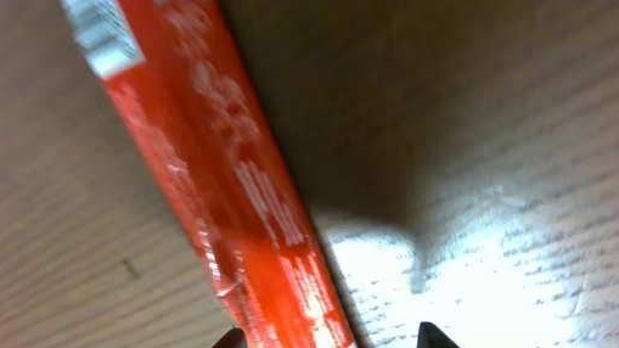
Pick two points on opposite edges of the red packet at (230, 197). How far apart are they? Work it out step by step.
Actual span ≈ 2.7 cm
Edge pixels: (181, 223), (285, 169)
Span in the image = sqrt((285 - 181)^2 + (223 - 169)^2) = 117 px
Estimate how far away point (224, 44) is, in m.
0.081
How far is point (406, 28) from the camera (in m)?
0.080
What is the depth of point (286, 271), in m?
0.099
